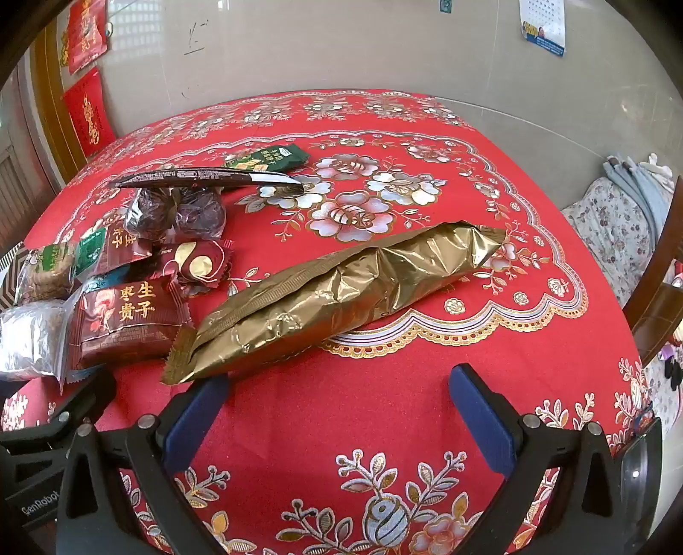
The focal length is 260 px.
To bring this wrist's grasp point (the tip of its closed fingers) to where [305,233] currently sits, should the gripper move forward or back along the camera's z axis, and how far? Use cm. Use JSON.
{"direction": "forward", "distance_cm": 4.0}

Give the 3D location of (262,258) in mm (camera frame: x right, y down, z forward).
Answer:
(-47, -18, 157)

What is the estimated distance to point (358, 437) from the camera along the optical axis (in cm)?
9.8

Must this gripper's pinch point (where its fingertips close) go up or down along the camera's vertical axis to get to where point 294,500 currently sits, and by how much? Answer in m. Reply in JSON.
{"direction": "down", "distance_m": 0.050}

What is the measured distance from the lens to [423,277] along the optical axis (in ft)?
0.415

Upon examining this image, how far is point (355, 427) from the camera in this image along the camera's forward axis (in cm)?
10.0

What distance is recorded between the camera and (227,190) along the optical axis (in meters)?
0.205

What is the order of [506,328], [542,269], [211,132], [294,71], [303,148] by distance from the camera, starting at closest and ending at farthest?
1. [506,328]
2. [542,269]
3. [303,148]
4. [211,132]
5. [294,71]

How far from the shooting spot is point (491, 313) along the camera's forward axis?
0.436ft

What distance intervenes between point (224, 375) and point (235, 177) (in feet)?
0.415

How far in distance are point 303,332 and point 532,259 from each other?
0.174 metres

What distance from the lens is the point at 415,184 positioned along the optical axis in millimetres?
208

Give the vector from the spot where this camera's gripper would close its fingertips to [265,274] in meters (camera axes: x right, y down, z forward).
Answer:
(-0.044, -0.044, 0.020)

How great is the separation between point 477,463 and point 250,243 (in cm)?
18.0

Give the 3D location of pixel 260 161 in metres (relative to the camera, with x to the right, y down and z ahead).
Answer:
(-0.072, -0.118, 0.216)

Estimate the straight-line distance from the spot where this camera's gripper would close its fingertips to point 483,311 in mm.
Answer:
85

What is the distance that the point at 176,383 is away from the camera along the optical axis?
0.085m

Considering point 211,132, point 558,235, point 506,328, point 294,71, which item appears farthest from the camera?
point 294,71

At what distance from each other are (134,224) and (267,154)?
0.143m

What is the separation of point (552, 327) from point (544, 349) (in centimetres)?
2.0

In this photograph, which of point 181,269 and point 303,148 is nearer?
point 181,269

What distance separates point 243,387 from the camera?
0.110 meters

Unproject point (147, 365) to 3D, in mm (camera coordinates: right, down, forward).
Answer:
(-105, 42, 112)

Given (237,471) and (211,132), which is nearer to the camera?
(237,471)

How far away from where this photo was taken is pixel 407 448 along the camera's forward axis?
0.094 metres

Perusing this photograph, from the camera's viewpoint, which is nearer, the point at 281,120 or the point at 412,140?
the point at 412,140

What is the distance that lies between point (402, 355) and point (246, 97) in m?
0.619
